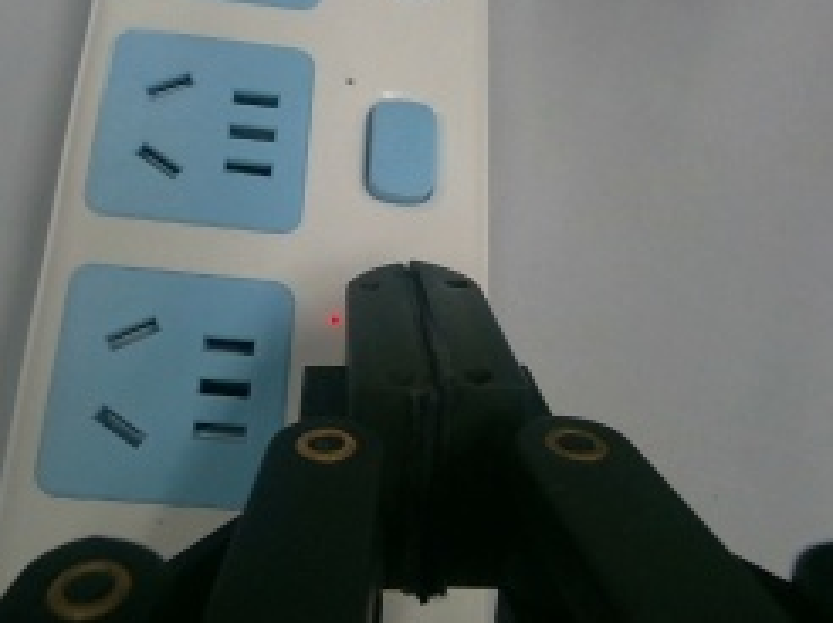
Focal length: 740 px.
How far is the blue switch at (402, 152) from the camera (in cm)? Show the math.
Real size ~ 1.2 cm
Opposite edges: (367, 152), (438, 152)
Size in pixels = 438 - 367 = 71 px
Depth = focal length * real size / size in pixels = 740 * 1.2 / 71 = 12.5 cm
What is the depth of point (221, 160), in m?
0.120
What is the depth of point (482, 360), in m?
0.077
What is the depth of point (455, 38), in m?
0.132
